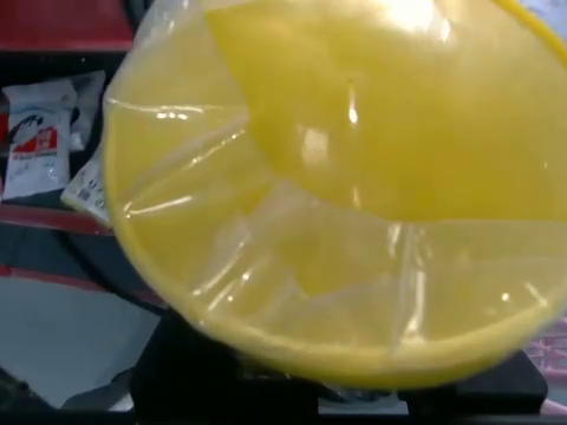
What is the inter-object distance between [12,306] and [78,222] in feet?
2.73

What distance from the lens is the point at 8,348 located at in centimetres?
121.2

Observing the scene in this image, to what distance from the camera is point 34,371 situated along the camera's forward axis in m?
1.17

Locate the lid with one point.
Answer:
[365,177]

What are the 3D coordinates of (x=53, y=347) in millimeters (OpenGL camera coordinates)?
(-706, -416, -1187)

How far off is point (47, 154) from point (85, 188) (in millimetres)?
112

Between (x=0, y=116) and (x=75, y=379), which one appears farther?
(x=75, y=379)

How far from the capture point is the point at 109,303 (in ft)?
3.92

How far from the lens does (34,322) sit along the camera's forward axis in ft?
4.02

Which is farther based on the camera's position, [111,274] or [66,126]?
[111,274]

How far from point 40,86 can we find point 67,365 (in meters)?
0.84

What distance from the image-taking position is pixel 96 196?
650 mm

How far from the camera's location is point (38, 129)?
2.318ft

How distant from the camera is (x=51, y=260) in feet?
3.70

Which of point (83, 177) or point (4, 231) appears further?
point (4, 231)

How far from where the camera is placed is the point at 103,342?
1.16m

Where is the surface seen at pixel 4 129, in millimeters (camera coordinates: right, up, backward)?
(-527, 157, -728)

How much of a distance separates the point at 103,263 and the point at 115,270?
44 millimetres
